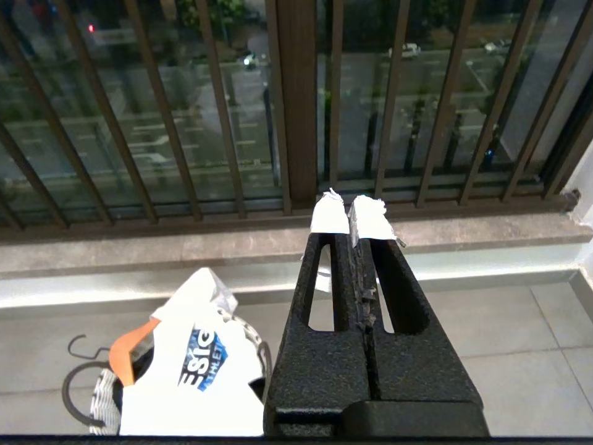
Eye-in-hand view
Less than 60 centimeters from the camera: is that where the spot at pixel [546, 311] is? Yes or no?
no
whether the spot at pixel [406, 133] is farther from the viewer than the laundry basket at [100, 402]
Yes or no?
yes
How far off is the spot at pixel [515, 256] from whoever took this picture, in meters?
1.220 meters
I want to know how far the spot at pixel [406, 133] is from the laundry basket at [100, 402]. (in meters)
0.919 meters
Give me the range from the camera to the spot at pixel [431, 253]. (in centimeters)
119.3 centimeters
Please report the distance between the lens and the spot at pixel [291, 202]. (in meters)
1.134 meters
